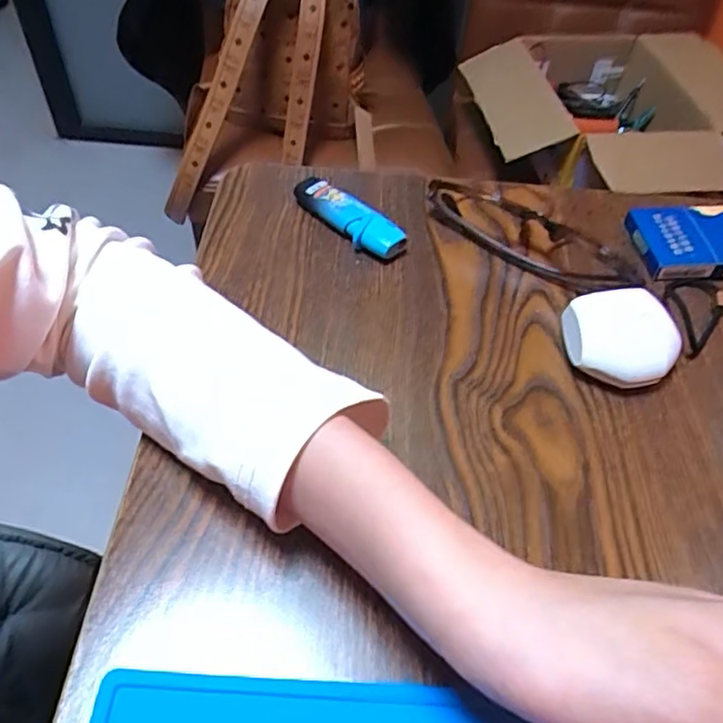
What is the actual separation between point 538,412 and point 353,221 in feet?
0.530

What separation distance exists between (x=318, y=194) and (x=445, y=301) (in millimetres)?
111

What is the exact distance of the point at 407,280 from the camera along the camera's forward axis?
1.218 feet

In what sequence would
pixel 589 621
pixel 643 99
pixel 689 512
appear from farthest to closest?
pixel 643 99 > pixel 689 512 > pixel 589 621

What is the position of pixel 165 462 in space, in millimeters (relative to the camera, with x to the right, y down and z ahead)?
(-89, 46, 282)

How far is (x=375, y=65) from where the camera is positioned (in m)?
0.979

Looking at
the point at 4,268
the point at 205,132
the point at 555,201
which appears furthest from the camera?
the point at 205,132

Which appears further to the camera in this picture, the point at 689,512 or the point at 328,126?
the point at 328,126

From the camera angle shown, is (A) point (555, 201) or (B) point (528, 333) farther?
(A) point (555, 201)

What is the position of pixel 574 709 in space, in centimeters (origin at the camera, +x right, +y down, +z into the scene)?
(5.5, 8.9, 16.0)

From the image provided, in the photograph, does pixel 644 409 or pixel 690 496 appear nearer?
pixel 690 496

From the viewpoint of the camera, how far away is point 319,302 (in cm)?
36.0

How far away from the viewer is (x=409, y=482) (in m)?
0.210

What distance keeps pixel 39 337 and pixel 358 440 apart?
0.460 ft

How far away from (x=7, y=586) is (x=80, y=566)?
0.048 meters

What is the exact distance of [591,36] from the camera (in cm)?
104.1

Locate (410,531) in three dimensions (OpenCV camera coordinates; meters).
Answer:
(0.015, 0.053, 0.194)

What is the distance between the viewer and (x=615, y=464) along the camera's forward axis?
29.7cm

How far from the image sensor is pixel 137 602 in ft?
0.792

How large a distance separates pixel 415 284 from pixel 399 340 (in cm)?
4.7

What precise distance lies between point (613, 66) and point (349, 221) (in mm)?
913

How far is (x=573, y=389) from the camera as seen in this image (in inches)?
12.84

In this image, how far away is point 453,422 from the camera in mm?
308
